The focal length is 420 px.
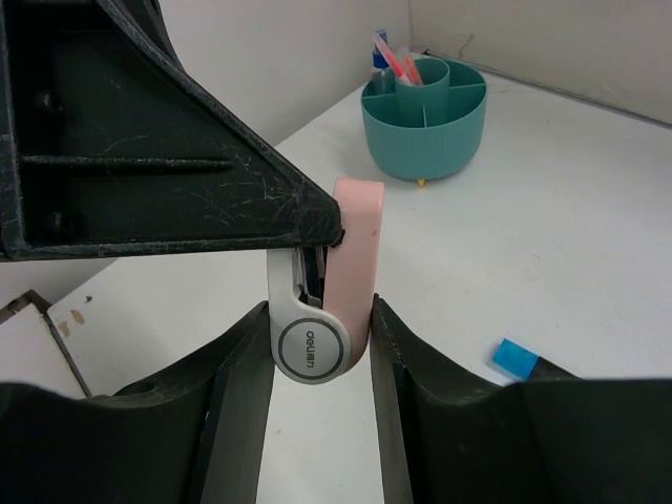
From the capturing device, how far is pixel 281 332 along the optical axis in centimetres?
13.1

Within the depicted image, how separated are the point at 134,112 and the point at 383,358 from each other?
0.09m

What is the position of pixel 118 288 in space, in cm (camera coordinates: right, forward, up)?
(-27.1, 50.8, -4.1)

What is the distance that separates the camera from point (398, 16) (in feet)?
2.37

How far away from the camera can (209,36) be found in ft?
1.69

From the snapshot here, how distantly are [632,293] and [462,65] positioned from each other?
0.32 m

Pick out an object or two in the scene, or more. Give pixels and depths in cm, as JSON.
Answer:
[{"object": "pink-white eraser", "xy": [356, 242], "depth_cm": 12.7}]

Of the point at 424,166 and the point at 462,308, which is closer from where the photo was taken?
the point at 462,308

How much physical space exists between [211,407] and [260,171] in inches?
2.66

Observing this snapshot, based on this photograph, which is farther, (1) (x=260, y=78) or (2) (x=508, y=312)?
(1) (x=260, y=78)

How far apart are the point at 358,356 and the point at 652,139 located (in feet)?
1.85

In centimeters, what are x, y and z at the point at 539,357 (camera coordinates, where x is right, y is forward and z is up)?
(17.3, 35.5, -8.8)

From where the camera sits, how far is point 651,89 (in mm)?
532

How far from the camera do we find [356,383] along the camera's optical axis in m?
0.39

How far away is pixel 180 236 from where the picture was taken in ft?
0.37

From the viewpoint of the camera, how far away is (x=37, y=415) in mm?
35

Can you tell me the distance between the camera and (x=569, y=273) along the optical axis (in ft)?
1.36

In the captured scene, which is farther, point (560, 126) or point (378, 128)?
point (560, 126)
